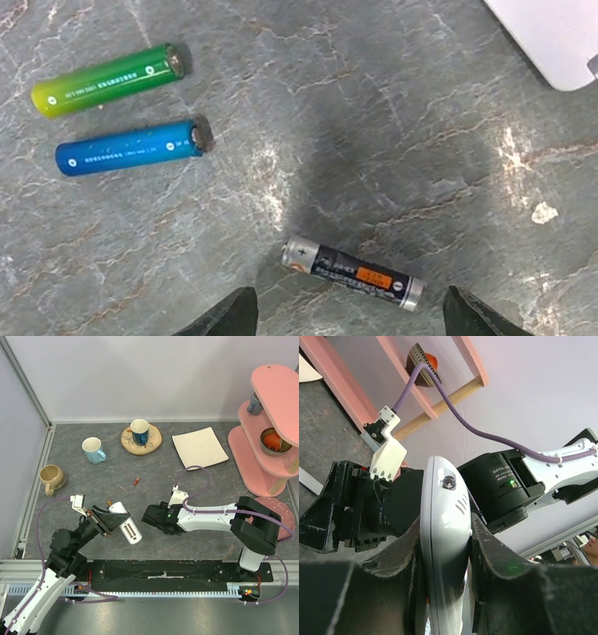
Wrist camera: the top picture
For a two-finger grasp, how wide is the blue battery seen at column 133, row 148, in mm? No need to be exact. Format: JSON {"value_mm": 10}
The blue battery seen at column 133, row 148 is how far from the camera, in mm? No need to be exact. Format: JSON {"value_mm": 138}
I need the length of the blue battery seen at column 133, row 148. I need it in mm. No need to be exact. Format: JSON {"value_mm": 46}
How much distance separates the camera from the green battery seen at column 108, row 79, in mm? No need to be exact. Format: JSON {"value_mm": 134}
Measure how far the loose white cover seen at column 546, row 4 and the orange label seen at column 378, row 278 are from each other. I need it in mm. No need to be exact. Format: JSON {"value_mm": 86}
